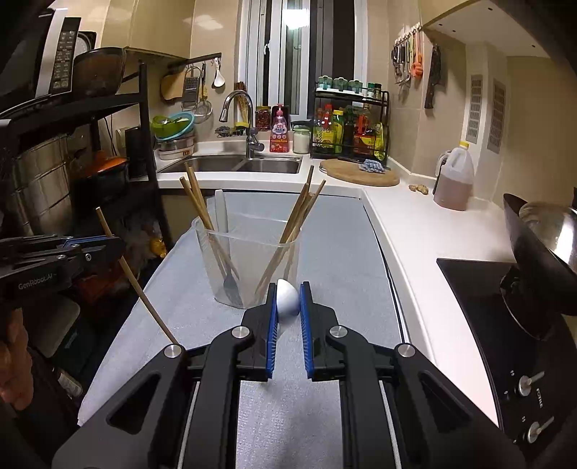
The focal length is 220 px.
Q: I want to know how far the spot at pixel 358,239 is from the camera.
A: 0.534m
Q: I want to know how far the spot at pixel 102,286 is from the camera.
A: 0.571m
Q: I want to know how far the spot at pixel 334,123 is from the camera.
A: 1.010m
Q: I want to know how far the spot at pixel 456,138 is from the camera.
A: 0.643m
